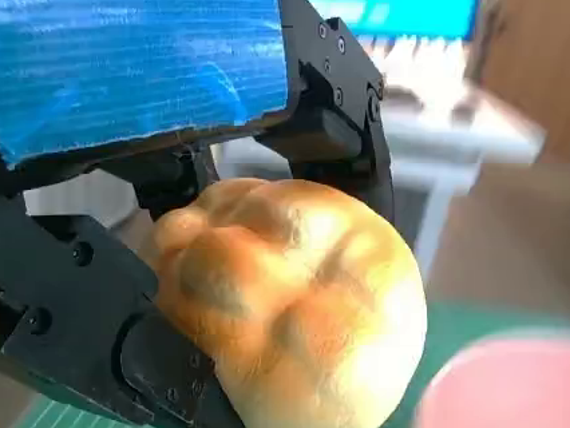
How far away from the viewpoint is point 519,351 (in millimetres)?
259

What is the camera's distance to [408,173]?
1277mm

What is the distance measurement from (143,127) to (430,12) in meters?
1.111

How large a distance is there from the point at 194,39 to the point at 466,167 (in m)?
1.272

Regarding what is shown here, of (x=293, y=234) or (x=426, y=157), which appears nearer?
(x=293, y=234)

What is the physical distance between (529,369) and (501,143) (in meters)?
0.961

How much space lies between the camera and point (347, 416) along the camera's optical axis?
0.342ft

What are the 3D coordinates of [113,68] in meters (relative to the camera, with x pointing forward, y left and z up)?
(0.064, 0.021, 0.018)

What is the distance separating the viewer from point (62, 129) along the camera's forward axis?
6.0cm

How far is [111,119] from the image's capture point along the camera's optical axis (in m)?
0.065

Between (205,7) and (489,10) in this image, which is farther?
(489,10)

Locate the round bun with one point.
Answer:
(300, 313)

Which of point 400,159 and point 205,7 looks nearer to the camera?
point 205,7

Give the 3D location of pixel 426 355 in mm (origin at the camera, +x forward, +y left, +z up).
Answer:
(400, -108, -108)

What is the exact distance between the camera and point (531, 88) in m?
3.381

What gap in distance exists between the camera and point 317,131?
129 millimetres

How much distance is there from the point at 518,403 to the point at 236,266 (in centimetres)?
21.7

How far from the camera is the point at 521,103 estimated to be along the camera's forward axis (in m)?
3.478
